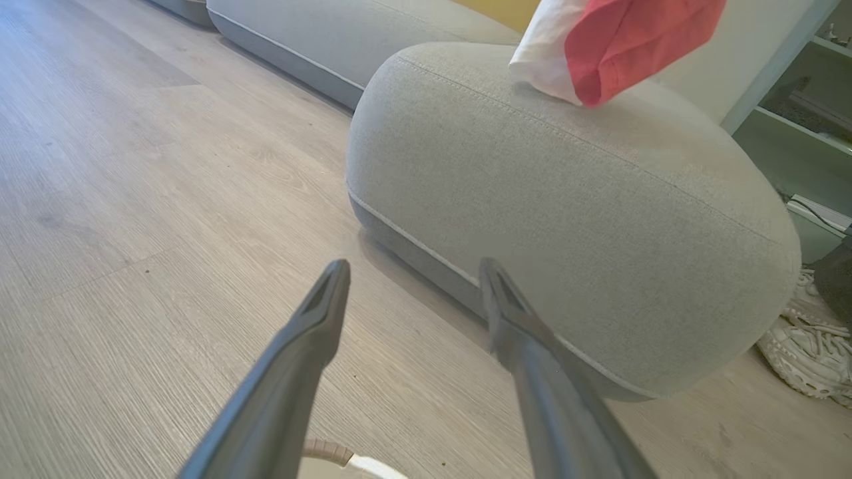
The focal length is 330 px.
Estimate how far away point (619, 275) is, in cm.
35.2
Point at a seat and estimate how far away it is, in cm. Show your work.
Position in the image: (566, 220)
Edge pixels: (374, 74), (768, 326)
Apparent size = √((768 − 374)² + (326 − 74)²) = 468 px
Actual size ≈ 56.8 cm
Distance = focal length × actual size ÷ apparent size = 330 × 56.8 ÷ 468 = 40.1 cm
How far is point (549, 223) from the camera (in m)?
0.377
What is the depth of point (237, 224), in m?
0.580
